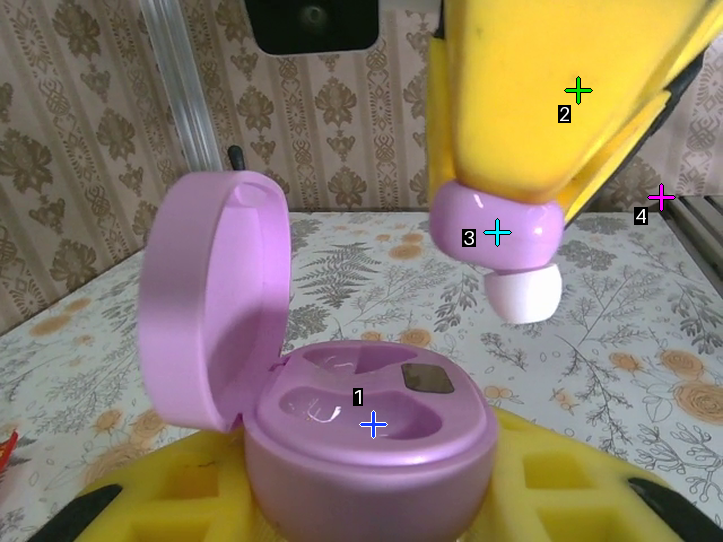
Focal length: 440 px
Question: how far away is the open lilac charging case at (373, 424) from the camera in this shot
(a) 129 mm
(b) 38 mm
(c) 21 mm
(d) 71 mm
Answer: d

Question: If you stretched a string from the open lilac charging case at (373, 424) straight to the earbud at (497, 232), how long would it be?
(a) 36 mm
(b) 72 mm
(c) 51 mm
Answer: a

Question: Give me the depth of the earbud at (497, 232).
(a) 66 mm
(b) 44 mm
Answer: a

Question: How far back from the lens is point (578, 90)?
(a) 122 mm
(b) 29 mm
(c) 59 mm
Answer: c

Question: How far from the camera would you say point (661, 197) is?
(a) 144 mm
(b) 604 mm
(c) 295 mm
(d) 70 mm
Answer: b

